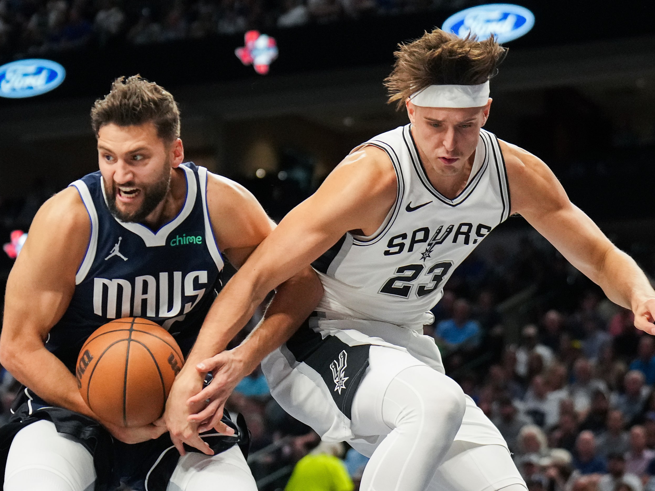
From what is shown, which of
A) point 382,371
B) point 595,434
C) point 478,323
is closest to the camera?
point 382,371

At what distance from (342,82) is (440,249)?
43.7ft

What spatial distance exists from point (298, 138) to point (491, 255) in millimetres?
6111

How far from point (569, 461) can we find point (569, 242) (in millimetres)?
5121

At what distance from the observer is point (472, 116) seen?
131 inches

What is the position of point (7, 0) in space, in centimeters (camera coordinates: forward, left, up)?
(1785, 663, 509)

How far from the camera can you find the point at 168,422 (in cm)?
318

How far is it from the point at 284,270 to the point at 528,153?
4.10 feet

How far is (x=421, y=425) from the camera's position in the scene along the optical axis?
118 inches

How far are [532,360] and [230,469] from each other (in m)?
7.10

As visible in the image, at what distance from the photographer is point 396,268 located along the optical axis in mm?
3501

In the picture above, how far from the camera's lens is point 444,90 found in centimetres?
334

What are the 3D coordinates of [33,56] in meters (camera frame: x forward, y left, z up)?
(16.59, 5.66, 3.65)

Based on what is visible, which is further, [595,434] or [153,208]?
[595,434]

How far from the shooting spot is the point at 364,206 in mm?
3274

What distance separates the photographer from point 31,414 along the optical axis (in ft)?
11.2

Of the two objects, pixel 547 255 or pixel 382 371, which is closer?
pixel 382 371

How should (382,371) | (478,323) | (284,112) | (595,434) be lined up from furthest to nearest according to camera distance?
(284,112)
(478,323)
(595,434)
(382,371)

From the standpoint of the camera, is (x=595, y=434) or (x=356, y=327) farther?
(x=595, y=434)

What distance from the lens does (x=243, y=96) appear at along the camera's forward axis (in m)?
17.3

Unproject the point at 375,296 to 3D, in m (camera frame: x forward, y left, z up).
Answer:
(3.59, -0.20, -0.21)

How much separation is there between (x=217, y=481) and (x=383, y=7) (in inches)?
495

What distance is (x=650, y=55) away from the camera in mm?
14991
